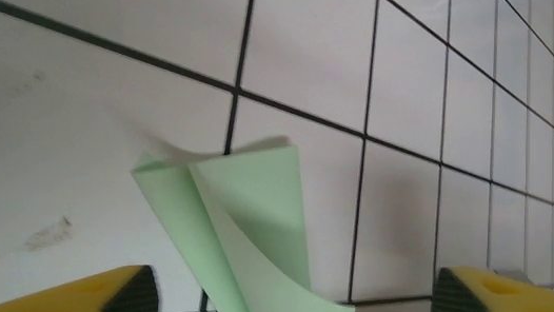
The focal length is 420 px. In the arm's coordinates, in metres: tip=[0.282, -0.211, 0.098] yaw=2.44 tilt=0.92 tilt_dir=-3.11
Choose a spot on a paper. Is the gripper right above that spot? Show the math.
Paper: at (230, 210)
Where the gripper would land: (130, 240)
Gap right in the picture ≈ 0.045 m
Gap up in the picture ≈ 0.009 m
Picture right, in the arm's axes = (cos(yaw), sin(yaw)) = (cos(2.44), sin(2.44)) = (-0.764, 0.645)
Picture up, in the arm's axes = (-sin(yaw), cos(yaw)) = (-0.645, -0.764)
Move = gap right × picture right + gap up × picture up = 0.045 × (-0.764, 0.645) + 0.009 × (-0.645, -0.764) = (-0.040, 0.022) m
Goal = tip + move = (0.282, -0.211) + (-0.040, 0.022) = (0.242, -0.189) m
Distance to move = √((-0.040)² + 0.022²) = 0.046 m
Lined up (within 0.02 m)? 0.046 ≥ 0.02, so no
